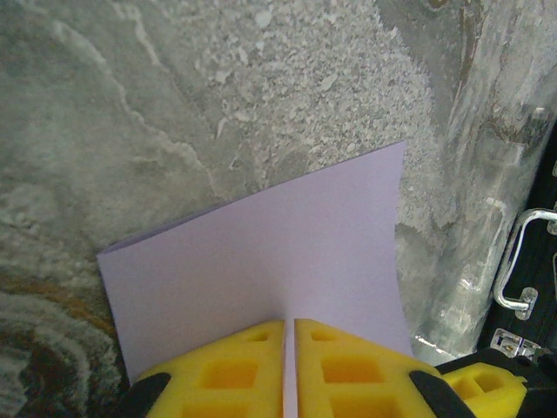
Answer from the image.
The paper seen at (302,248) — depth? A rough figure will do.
0.09 meters
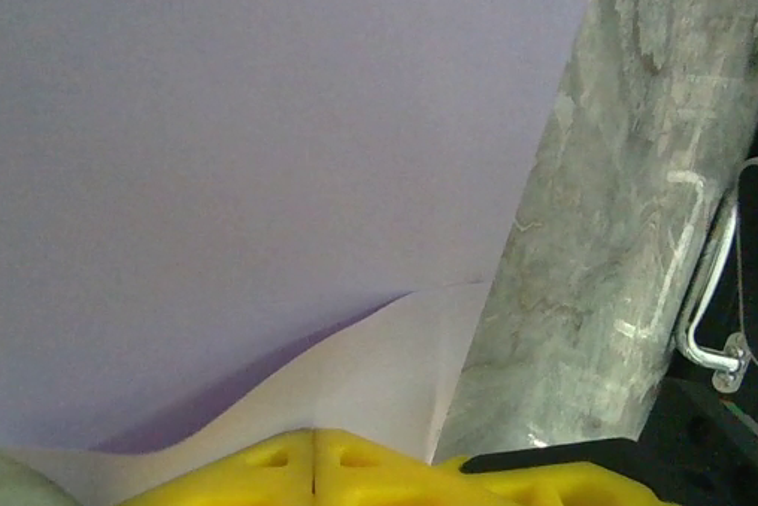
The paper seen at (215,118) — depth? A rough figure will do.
0.06 meters
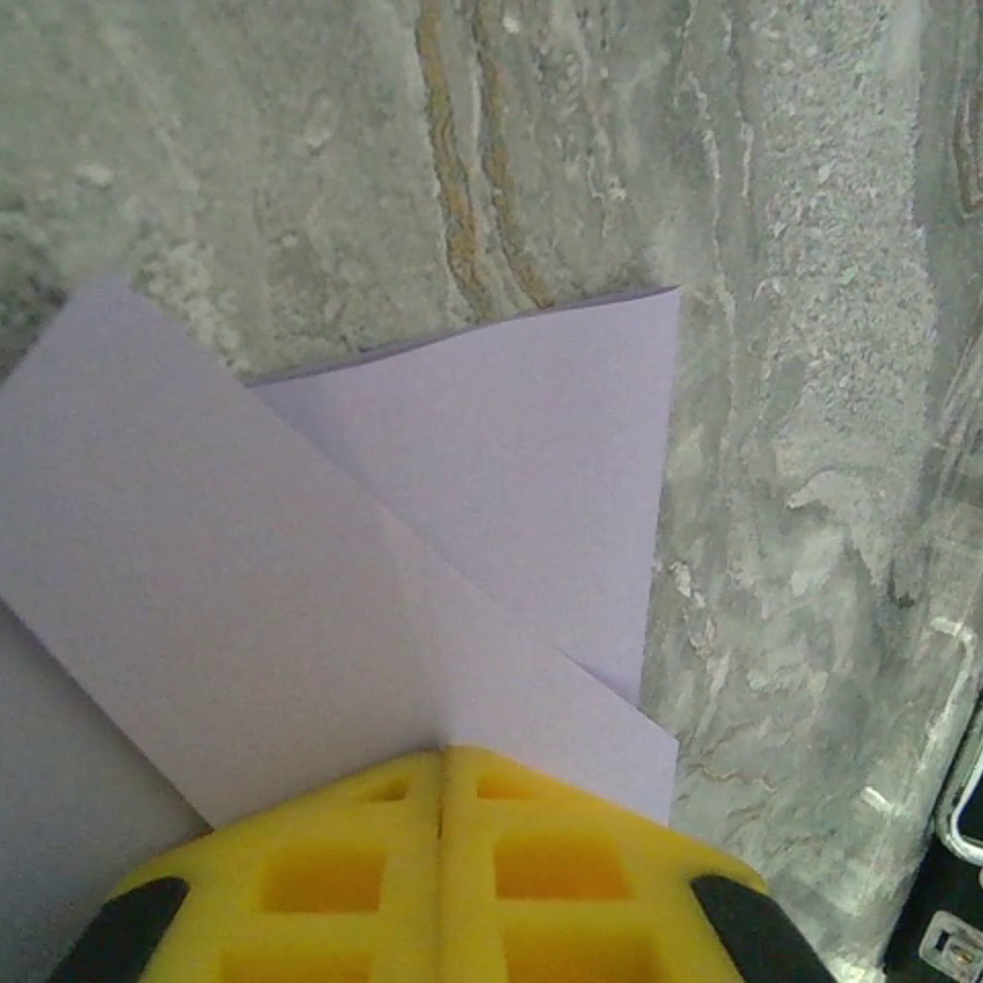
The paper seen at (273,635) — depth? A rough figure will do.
0.07 meters
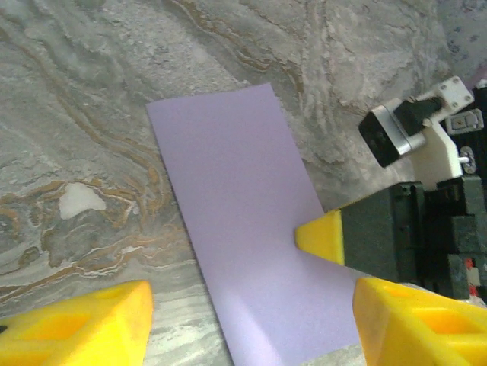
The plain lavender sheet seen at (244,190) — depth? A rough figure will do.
0.22 meters
